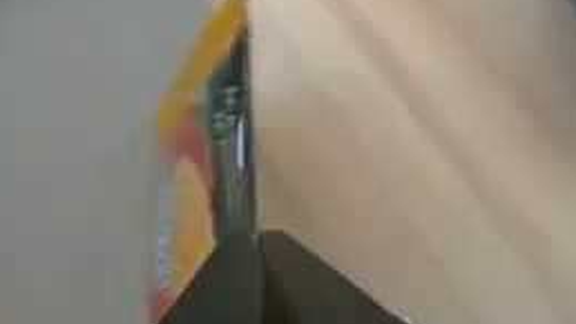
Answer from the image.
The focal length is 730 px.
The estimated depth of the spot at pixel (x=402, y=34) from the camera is 18.8 centimeters.
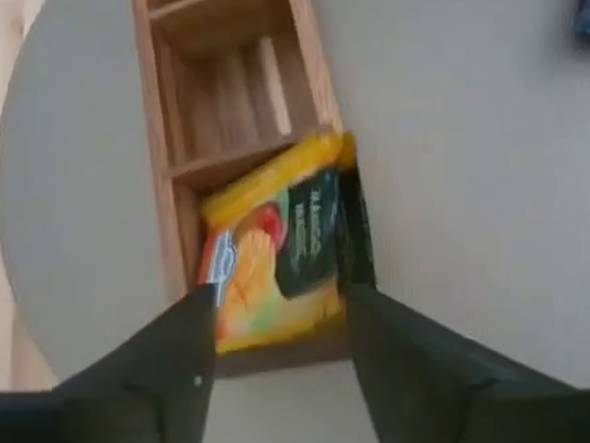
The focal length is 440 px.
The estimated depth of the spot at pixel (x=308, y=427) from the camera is 19.4 centimeters.
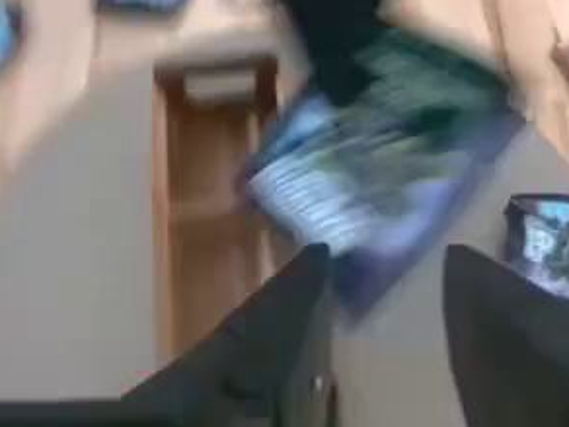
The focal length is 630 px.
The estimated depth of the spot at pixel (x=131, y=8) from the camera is 44.3 centimeters.
